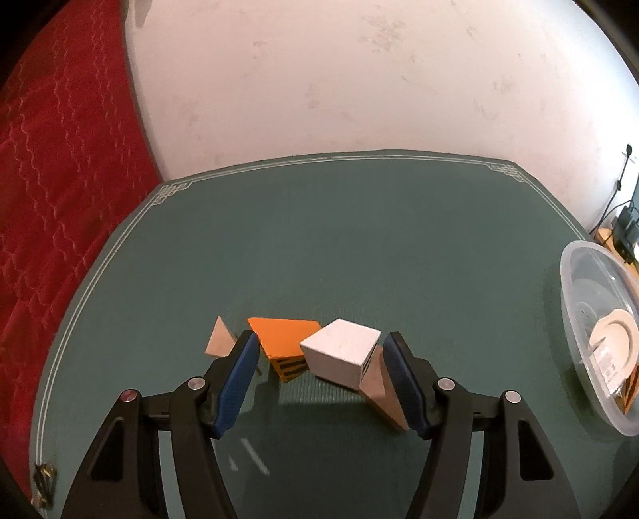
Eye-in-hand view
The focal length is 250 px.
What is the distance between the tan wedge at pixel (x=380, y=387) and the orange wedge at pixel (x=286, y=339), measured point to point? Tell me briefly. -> My estimate is 6.0 cm.
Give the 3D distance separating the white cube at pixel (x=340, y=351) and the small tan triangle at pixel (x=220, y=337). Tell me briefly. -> About 7.7 cm, straight-line.
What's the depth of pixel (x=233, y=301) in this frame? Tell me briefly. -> 19.6 cm from the camera.
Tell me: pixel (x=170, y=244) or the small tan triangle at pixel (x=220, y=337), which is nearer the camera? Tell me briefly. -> That's the small tan triangle at pixel (x=220, y=337).
